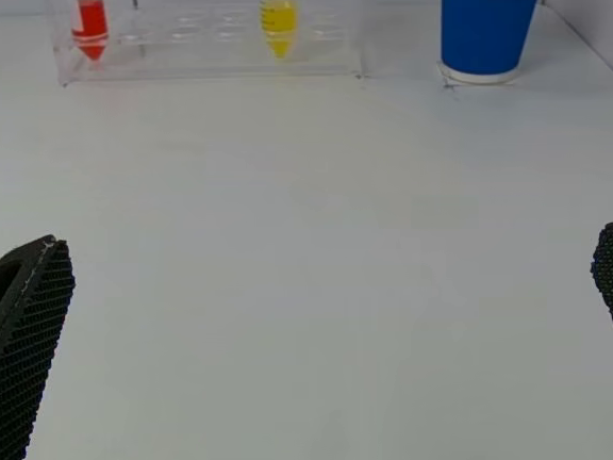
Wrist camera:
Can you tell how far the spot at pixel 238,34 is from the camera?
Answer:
56.9 centimetres
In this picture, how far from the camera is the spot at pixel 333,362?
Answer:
29.0 centimetres
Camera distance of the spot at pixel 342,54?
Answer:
55.7 centimetres
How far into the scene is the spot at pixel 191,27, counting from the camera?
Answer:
59.1 centimetres
